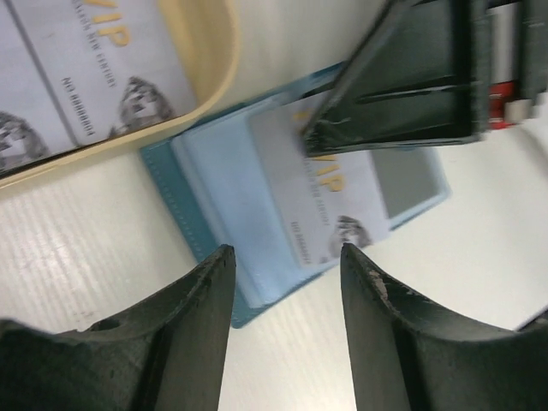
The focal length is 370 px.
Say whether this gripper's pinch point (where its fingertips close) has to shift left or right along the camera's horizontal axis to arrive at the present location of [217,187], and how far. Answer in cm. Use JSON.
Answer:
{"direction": "left", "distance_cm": 3.3}

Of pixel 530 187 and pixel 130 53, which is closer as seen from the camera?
pixel 130 53

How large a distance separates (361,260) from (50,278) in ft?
0.452

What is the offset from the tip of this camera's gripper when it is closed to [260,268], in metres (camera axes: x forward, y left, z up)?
(0.039, 0.012, -0.013)

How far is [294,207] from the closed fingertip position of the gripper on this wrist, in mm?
47

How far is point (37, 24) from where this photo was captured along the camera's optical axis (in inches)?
6.05

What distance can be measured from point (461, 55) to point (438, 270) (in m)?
0.144

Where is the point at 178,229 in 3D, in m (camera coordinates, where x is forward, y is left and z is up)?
(0.185, 0.047, -0.012)

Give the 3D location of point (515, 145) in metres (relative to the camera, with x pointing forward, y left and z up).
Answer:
(0.258, -0.175, 0.044)

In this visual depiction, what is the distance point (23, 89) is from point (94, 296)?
9.3cm

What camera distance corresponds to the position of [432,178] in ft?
0.733

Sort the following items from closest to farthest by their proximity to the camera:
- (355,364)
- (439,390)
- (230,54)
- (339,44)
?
(439,390), (355,364), (230,54), (339,44)

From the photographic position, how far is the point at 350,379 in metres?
0.221

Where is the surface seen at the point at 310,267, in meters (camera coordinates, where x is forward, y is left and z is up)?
(0.196, -0.020, -0.033)

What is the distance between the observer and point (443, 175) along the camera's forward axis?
23.1 cm

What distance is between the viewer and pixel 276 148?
18.8 cm

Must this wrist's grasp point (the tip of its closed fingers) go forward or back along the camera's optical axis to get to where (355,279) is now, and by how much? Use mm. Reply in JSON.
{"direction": "back", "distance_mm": 40}

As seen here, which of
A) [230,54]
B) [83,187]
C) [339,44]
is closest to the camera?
[230,54]

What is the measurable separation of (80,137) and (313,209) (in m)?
0.113

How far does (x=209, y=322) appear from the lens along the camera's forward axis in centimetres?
10.0

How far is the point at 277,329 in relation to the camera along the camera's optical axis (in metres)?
0.204

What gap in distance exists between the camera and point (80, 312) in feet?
0.565

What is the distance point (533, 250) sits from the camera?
26.9cm

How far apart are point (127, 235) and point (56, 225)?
0.030 metres

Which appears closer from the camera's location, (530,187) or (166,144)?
(166,144)

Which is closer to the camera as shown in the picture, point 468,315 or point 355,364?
point 355,364

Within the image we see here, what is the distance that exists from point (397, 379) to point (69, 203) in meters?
0.157
